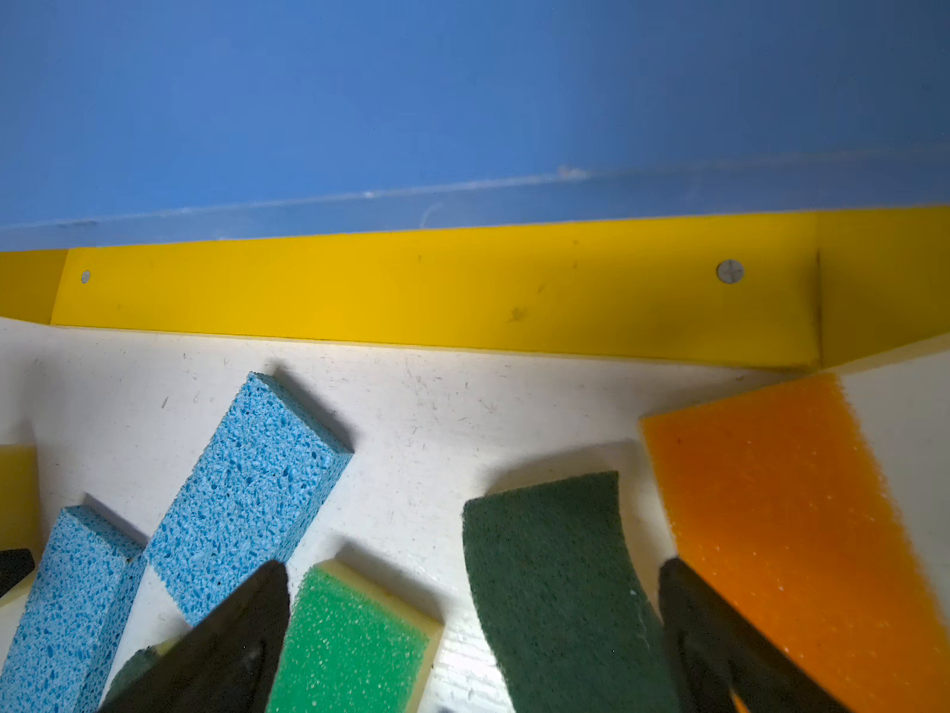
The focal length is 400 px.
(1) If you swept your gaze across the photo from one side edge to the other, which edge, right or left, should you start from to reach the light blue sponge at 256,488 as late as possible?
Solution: right
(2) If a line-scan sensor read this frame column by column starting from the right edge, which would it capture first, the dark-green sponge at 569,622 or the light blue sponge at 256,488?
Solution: the dark-green sponge
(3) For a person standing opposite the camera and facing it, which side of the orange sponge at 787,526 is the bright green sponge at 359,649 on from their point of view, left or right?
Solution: right
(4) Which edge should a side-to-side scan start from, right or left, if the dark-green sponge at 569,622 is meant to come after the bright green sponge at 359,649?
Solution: left
